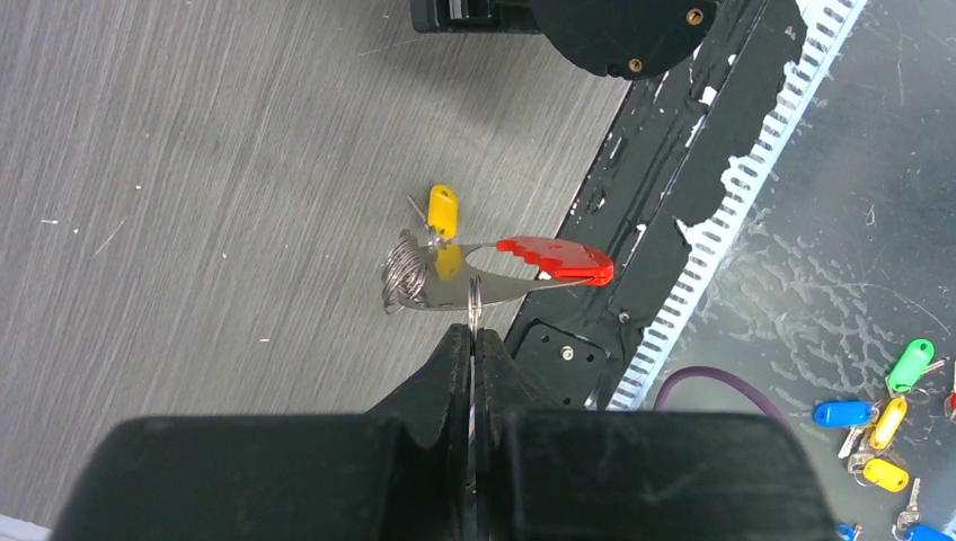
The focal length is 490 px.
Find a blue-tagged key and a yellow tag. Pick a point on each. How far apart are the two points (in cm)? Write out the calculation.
Blue-tagged key: pixel (834, 414), depth ≈ 40.9 cm
Yellow tag: pixel (881, 436), depth ≈ 41.6 cm
Difference across the image ≈ 4.9 cm
Depth difference = 41.6 − 40.9 = 0.7 cm
Distance = √(difference across the image² + depth difference²) = √(4.9² + 0.7²) = 4.9 cm
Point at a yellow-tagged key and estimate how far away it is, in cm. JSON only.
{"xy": [884, 473], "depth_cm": 42.7}
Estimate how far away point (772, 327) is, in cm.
39.5
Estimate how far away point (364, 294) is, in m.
0.368
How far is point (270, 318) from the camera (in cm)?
36.7
